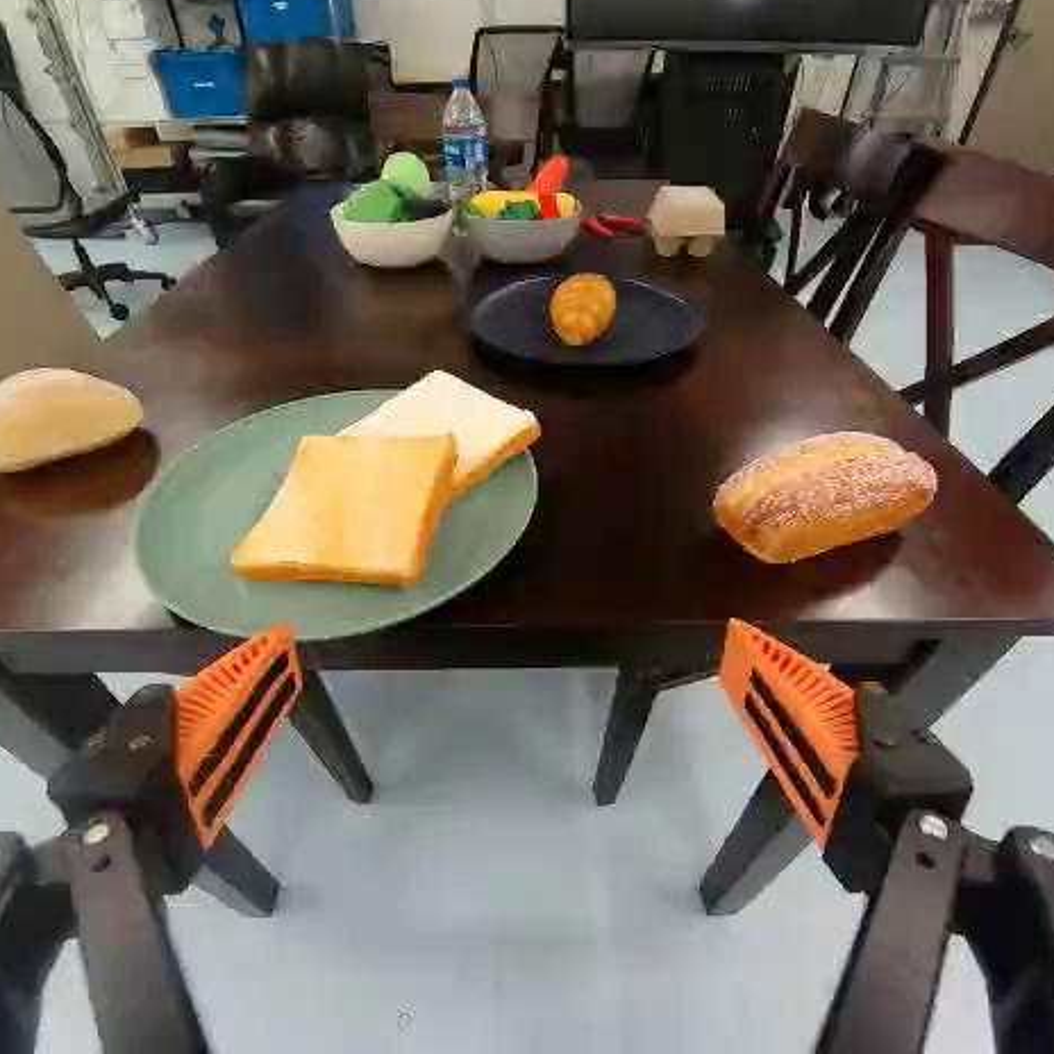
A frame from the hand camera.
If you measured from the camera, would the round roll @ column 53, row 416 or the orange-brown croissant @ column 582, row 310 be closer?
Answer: The round roll.
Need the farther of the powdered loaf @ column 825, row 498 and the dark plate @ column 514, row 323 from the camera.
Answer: The dark plate.
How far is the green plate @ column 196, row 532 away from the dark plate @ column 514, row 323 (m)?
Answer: 0.393 m.
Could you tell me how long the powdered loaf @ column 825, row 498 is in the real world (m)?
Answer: 0.127 m.
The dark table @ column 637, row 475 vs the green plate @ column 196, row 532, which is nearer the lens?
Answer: The green plate.
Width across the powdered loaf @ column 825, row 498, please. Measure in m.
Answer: 0.065 m.
